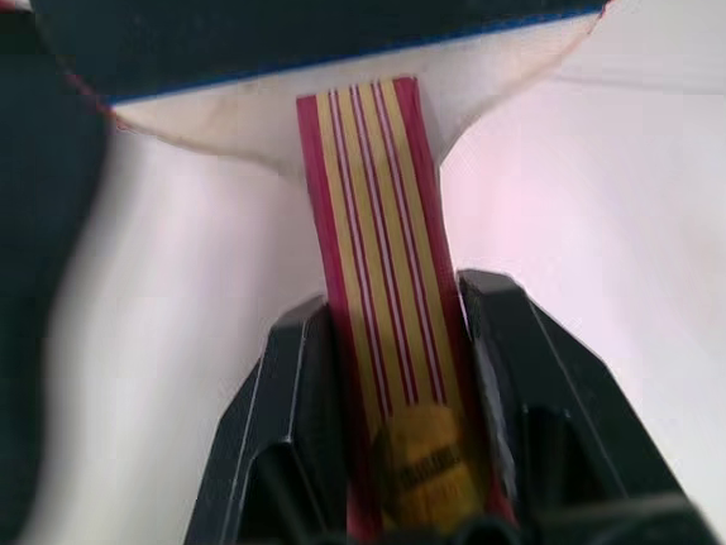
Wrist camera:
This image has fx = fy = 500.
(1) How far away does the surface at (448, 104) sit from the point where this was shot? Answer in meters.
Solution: 0.102
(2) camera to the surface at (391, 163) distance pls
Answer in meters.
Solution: 0.092
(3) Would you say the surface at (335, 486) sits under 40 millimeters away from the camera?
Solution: No.
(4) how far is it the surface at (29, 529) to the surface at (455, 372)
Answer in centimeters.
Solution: 16.7
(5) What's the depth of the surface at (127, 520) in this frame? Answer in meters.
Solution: 0.166
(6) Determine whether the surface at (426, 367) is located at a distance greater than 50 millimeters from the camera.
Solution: Yes.
